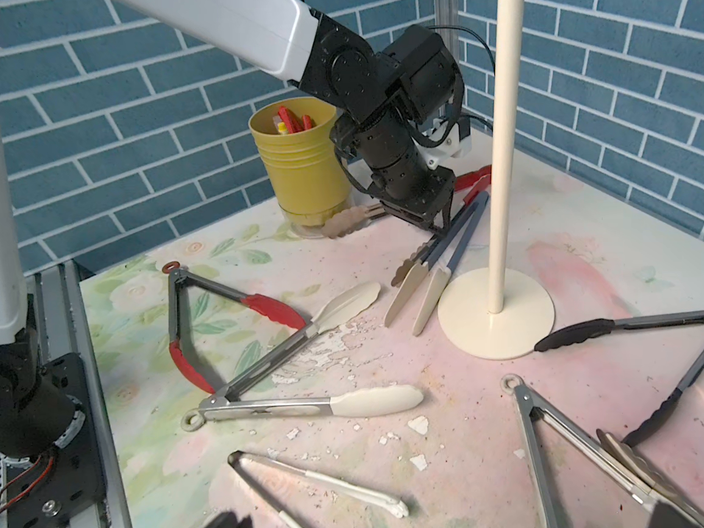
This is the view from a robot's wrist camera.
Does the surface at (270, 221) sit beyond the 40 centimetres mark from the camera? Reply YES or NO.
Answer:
YES
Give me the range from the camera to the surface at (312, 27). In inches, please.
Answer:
about 13.8 inches
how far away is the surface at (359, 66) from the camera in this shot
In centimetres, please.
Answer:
about 37.0 centimetres
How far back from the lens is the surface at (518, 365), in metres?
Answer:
about 0.424 metres
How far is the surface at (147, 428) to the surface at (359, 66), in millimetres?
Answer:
about 401 millimetres
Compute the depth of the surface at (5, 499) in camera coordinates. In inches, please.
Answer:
about 17.2 inches
